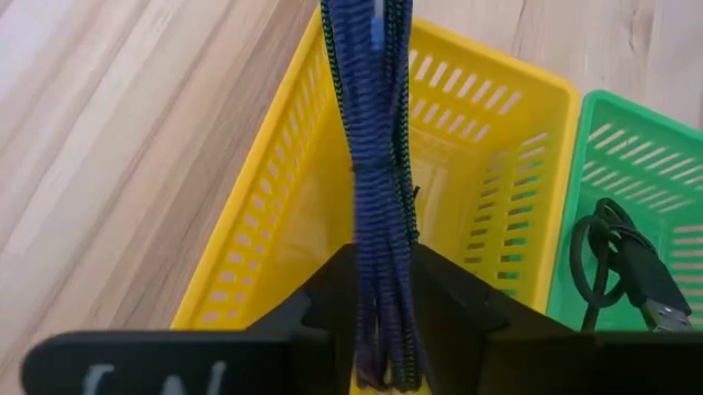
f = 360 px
- jaws-to-yellow basket at x=494, y=109 translation (inches; count right and down and forward as positive): (2.2, -1.5, 2.9)
- fingertips → the green basket at x=638, y=151 (inches): 5.6
